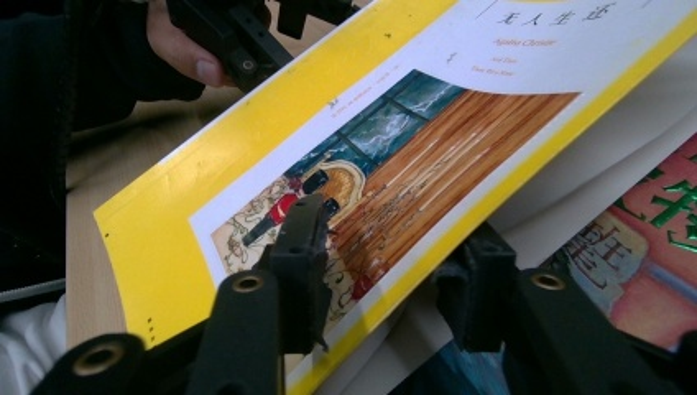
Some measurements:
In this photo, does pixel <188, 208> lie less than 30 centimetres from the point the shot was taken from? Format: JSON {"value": true}
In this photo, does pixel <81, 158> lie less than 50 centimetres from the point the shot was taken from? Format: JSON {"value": true}
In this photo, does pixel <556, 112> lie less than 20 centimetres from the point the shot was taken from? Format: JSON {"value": true}
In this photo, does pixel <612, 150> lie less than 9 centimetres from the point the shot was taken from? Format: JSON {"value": false}
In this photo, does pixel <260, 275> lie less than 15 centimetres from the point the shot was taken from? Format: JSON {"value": true}
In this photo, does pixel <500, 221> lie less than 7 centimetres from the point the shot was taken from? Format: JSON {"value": false}
